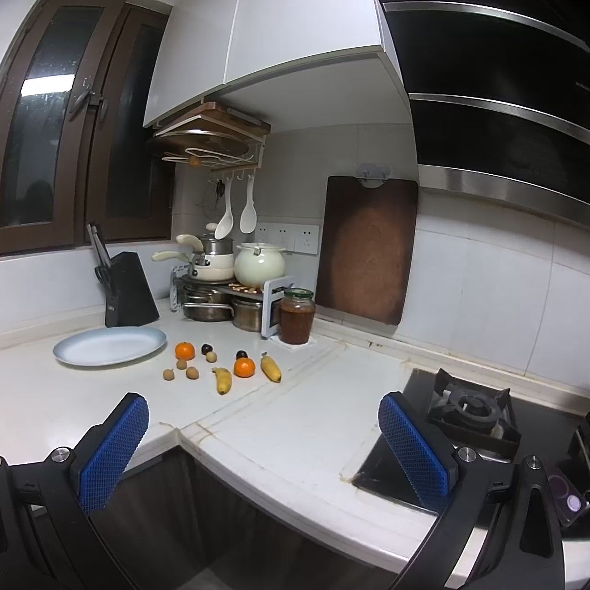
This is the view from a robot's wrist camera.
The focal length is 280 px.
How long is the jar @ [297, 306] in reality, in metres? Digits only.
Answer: 0.155
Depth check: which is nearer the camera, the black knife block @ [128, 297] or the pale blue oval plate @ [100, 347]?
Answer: pale blue oval plate
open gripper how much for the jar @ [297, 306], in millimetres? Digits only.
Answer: 92
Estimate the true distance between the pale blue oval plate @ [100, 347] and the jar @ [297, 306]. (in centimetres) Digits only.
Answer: 54.6
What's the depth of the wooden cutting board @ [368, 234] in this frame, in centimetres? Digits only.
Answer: 70.4
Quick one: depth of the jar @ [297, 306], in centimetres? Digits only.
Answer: 75.0
